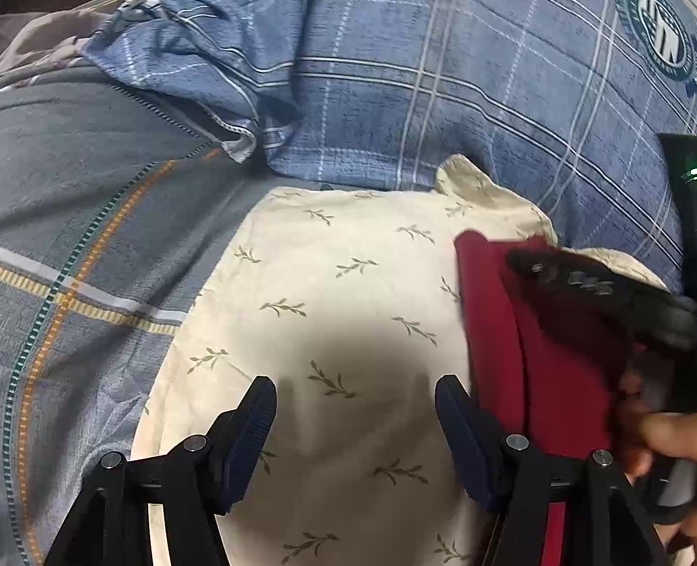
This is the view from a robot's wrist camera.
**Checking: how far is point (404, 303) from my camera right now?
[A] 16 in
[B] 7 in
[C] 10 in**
[B] 7 in

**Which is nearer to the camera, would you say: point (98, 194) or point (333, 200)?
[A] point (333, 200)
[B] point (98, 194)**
[B] point (98, 194)

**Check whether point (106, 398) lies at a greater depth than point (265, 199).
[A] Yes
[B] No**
[B] No

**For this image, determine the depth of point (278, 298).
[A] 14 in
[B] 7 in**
[B] 7 in

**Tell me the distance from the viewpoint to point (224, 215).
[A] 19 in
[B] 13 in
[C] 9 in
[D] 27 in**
[C] 9 in

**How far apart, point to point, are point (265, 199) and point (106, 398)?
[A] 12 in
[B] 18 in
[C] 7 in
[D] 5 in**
[C] 7 in

